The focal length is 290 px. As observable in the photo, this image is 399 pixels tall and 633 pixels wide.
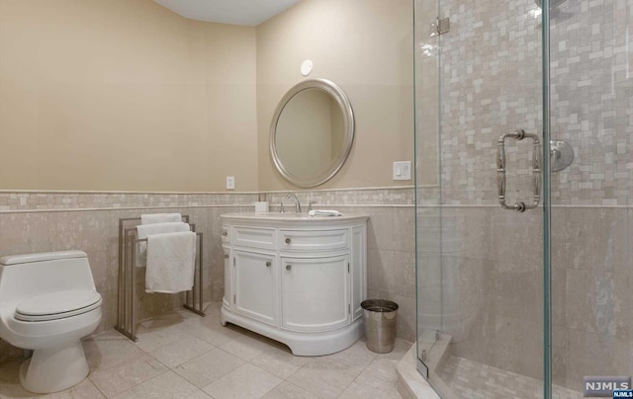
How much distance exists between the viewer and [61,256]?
5.54 feet

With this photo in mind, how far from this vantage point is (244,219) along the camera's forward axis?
1.90 meters

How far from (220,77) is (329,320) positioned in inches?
89.4

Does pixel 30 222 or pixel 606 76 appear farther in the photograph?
pixel 30 222

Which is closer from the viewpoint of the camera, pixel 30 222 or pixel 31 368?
pixel 31 368

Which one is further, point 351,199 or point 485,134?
point 351,199

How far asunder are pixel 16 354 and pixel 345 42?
9.48 ft

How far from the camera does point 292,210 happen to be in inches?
96.0

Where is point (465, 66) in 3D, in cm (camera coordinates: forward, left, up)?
(153, -80, 71)

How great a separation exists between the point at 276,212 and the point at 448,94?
155 centimetres

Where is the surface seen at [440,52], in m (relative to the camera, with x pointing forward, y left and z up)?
(1.62, -0.70, 0.83)

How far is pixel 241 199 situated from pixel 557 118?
7.54 feet

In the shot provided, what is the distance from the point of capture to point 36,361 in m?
1.39

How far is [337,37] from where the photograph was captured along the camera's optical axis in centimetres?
218

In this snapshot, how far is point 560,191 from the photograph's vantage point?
131cm

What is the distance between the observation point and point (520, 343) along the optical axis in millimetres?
1331

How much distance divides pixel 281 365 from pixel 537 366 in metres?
1.22

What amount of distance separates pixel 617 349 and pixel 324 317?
1.30m

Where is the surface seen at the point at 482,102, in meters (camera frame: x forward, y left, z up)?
(1.46, -0.85, 0.50)

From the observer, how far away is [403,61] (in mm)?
1871

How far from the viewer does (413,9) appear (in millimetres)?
1746

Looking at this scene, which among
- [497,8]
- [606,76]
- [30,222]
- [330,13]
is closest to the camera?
[606,76]

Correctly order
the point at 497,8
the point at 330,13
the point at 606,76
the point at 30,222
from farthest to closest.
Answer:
the point at 330,13, the point at 30,222, the point at 497,8, the point at 606,76
